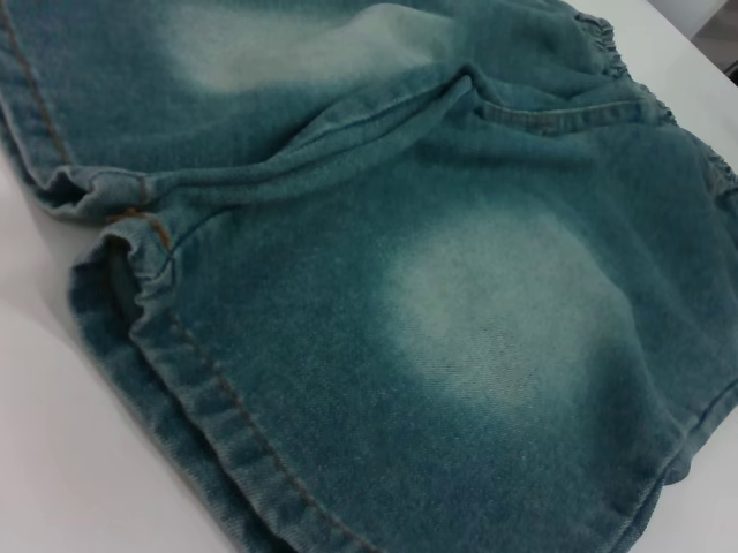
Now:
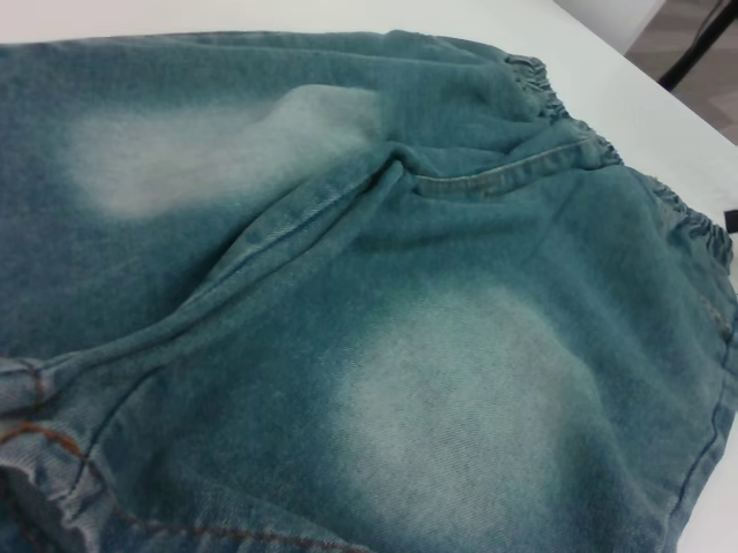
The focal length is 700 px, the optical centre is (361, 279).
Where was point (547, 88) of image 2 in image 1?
[612, 49]
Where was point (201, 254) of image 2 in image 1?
[281, 127]
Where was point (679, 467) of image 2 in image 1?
[703, 396]
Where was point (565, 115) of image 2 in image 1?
[628, 77]
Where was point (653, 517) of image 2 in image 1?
[673, 424]
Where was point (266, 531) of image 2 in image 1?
[319, 367]
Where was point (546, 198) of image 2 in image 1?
[602, 145]
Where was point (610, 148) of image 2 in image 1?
[668, 112]
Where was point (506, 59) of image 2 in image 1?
[577, 16]
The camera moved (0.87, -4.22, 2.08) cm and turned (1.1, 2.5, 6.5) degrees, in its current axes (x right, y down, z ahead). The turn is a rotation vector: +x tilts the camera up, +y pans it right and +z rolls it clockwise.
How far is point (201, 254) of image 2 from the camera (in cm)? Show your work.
In image 1: (281, 127)
Lens distortion: small
Without the rotation = (281, 127) rotated by (-1.1, -2.5, -6.5) degrees = (234, 152)
Disparity in y = 152 - 254 = -102 px
Pixels from centre = 152 - 279 = -127 px
Depth = (focal length · move down - pixels from centre · move ahead) / disparity = (700 · (-4.22) - (-127) · 2.08) / (-102) = (-2954 - (-264.16)) / (-102) = -2689.84 / (-102) = 26.4 cm
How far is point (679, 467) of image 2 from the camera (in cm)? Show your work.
In image 1: (703, 396)
Lens distortion: small
Without the rotation = (703, 396) rotated by (-1.1, -2.5, -6.5) degrees = (678, 370)
Disparity in y = 370 - 467 = -97 px
Pixels from centre = 370 - 279 = 91 px
Depth = (focal length · move down - pixels from centre · move ahead) / disparity = (700 · (-4.22) - 91 · 2.08) / (-97) = (-2954 - 189.28) / (-97) = -3143.28 / (-97) = 32.4 cm
